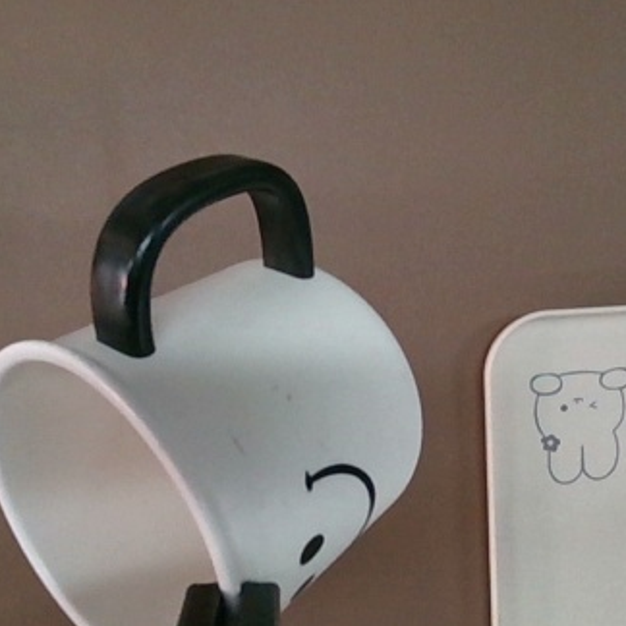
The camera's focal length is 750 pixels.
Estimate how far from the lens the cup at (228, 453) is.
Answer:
0.144 m
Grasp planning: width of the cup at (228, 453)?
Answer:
0.102 m
